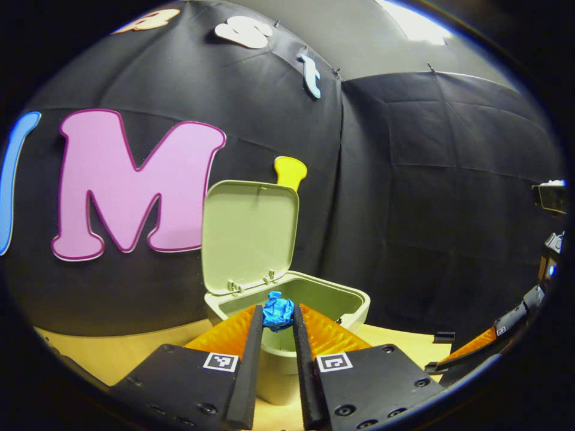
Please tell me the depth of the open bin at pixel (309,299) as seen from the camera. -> I'd say 0.331m.
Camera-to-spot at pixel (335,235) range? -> It's roughly 0.928m from the lens.
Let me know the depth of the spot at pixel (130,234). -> About 0.250m from the camera.
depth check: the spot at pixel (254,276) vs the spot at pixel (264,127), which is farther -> The spot at pixel (264,127) is further.
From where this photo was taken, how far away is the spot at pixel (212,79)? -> Approximately 0.298m.
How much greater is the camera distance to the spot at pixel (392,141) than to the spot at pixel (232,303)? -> By about 0.562m.
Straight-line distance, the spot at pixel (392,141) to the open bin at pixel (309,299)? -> roughly 0.930m
